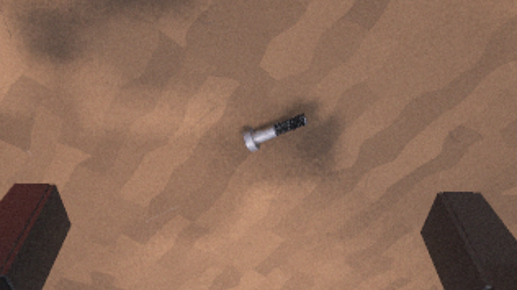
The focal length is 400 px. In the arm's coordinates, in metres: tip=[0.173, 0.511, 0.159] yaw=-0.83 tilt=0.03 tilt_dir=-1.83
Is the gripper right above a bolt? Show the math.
Bolt: at (270, 131)
Spot straight below the gripper: (245, 44)
Error right in the picture: about 0.012 m
Error up in the picture: about -0.038 m
Picture right, in the arm's axes = (cos(yaw), sin(yaw)) = (cos(-0.83), sin(-0.83)) = (0.675, -0.738)
Picture up, in the arm's axes = (-sin(yaw), cos(yaw)) = (0.738, 0.675)
Move = error right * picture right + error up * picture up = 0.012 * (0.675, -0.738) + (-0.038) * (0.738, 0.675) = (-0.020, -0.035) m
New position = tip + move = (0.173, 0.511) + (-0.020, -0.035) = (0.153, 0.476) m
Distance to move = sqrt((-0.020)^2 + (-0.035)^2) = 0.040 m
Lined up (within 0.02 m)? 0.040 >= 0.02, so no
